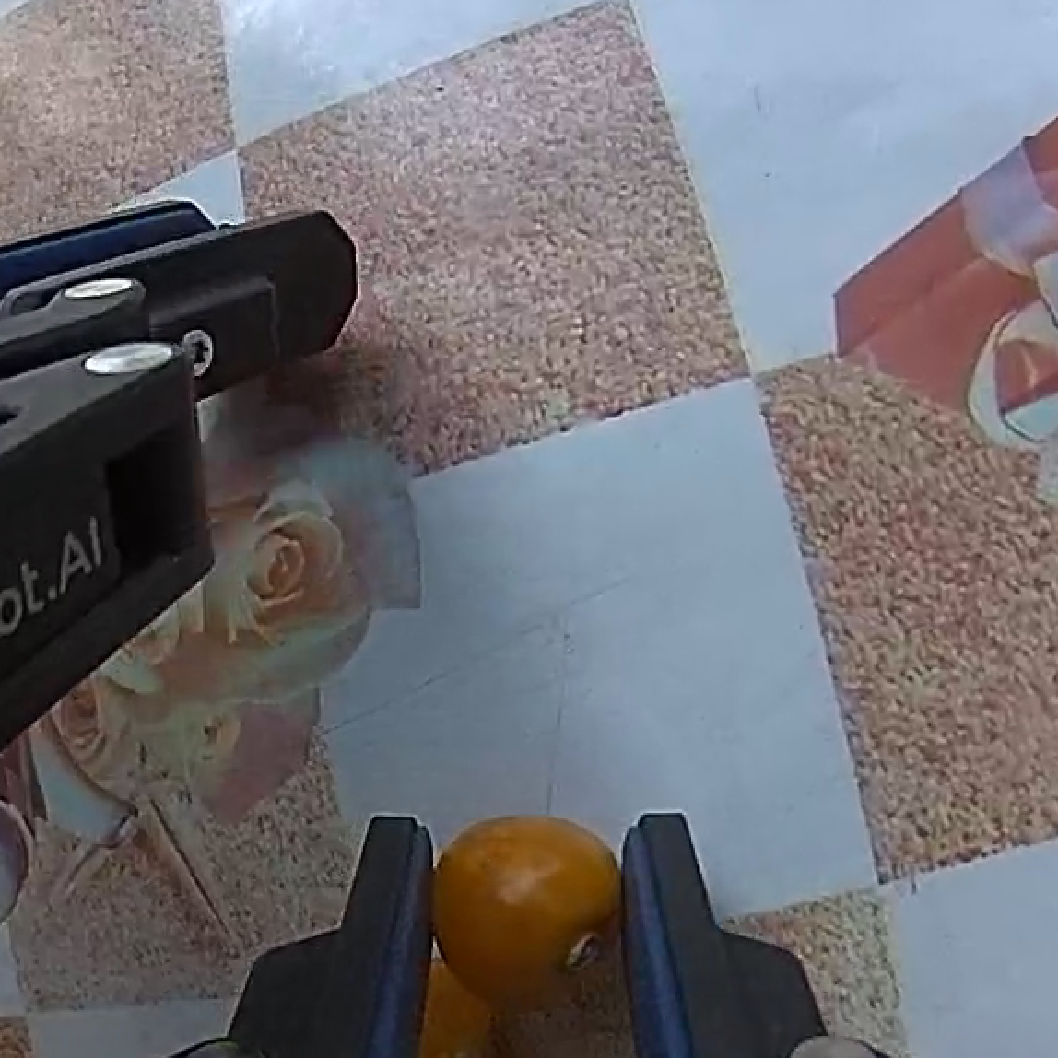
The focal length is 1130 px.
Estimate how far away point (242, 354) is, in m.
0.127
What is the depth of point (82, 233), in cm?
13.5
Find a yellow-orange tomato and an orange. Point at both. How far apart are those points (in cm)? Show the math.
Yellow-orange tomato: pixel (459, 1029), depth ≈ 12.7 cm
Orange: pixel (522, 887), depth ≈ 11.6 cm
Gap in the image plane ≈ 2.3 cm
Depth gap = 12.7 − 11.6 = 1.1 cm
Straight-line distance = √(gap in the image plane² + depth gap²) = √(2.3² + 1.1²) = 2.5 cm
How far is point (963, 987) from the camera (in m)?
0.120
